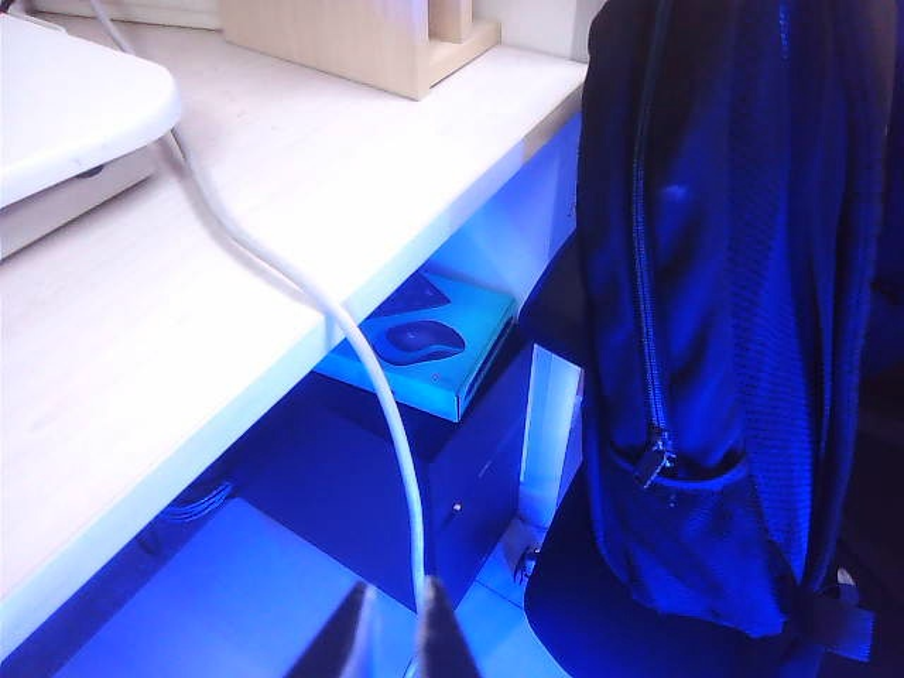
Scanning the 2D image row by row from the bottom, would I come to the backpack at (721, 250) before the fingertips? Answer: no
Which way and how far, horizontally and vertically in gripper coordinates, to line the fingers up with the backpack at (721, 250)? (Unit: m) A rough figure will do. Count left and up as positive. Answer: [-0.12, -0.02]
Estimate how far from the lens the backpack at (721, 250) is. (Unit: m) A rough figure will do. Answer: 0.28
